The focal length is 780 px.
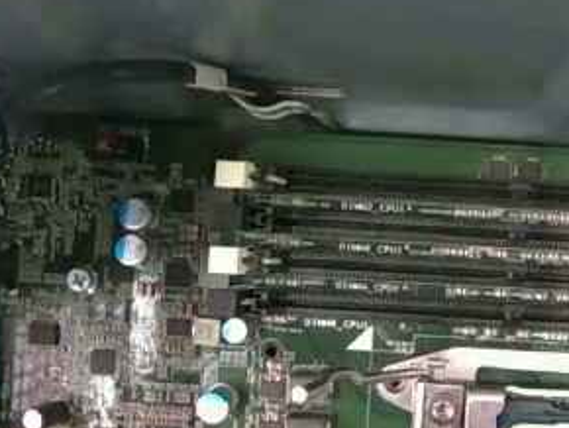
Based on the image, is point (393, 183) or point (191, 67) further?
point (393, 183)

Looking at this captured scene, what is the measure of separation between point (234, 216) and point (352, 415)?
0.197ft

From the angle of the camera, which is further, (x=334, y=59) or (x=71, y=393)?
(x=71, y=393)

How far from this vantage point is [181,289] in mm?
209

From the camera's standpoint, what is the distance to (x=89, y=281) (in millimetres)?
211

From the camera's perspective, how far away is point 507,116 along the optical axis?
0.555 feet

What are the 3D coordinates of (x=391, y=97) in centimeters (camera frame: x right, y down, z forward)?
(2.4, -2.6, 17.0)

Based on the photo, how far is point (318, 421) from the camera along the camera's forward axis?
195 mm

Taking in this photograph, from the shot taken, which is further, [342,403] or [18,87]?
[342,403]

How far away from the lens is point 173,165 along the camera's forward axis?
0.211m

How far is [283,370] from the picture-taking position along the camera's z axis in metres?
0.203

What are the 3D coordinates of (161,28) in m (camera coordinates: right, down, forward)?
(-0.020, -0.031, 0.137)

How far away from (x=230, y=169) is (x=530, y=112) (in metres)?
0.071

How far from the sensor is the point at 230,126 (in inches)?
8.12

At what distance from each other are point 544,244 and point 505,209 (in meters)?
0.014

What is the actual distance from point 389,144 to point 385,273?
0.110 ft

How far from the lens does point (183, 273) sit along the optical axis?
0.208 metres

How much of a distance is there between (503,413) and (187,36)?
0.118m

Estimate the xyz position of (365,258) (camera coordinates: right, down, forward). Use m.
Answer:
(0.021, 0.011, 0.200)

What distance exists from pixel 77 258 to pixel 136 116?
4.0cm

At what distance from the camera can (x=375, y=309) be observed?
0.657 feet
